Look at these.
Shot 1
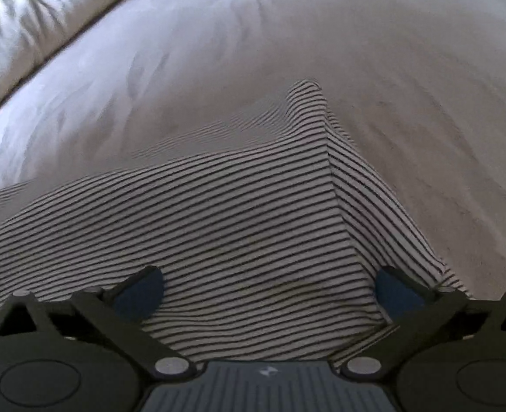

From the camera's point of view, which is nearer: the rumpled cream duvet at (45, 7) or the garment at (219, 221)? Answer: the garment
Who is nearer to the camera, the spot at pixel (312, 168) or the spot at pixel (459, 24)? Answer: the spot at pixel (312, 168)
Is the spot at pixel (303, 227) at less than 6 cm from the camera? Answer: no
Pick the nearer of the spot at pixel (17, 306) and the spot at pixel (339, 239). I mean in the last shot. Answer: the spot at pixel (17, 306)
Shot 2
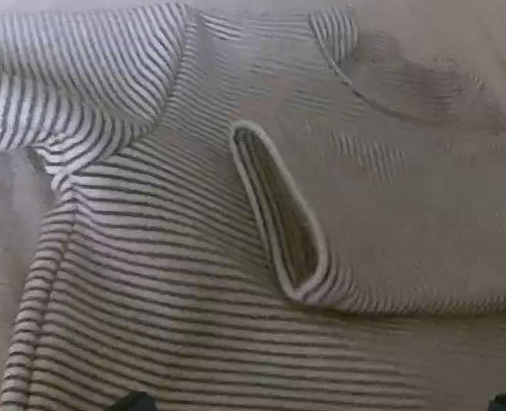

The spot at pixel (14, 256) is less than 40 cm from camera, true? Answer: yes
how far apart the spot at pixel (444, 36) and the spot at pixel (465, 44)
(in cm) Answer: 1.9 cm
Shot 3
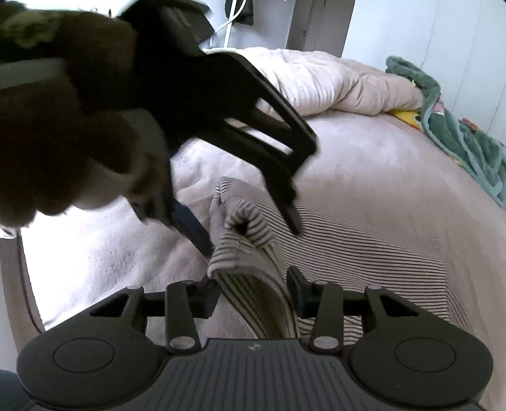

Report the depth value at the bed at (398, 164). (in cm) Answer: 49.1 cm
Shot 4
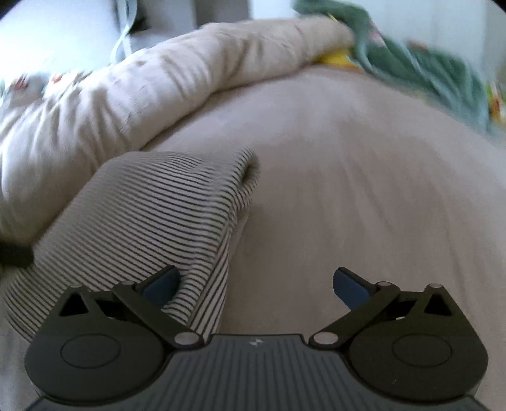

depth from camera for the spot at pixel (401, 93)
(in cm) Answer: 47.4 cm
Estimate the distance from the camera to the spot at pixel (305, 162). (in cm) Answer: 26.1 cm
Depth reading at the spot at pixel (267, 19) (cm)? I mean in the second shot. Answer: 29.7 cm
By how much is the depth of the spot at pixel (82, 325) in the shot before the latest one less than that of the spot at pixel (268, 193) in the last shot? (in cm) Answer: 17.7 cm
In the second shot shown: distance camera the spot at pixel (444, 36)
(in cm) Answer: 36.3 cm
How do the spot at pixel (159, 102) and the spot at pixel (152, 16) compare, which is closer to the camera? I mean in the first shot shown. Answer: the spot at pixel (159, 102)
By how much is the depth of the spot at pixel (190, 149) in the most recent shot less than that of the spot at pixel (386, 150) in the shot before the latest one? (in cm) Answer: 24.2 cm
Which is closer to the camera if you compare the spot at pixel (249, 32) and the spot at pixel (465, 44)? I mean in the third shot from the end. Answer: the spot at pixel (249, 32)
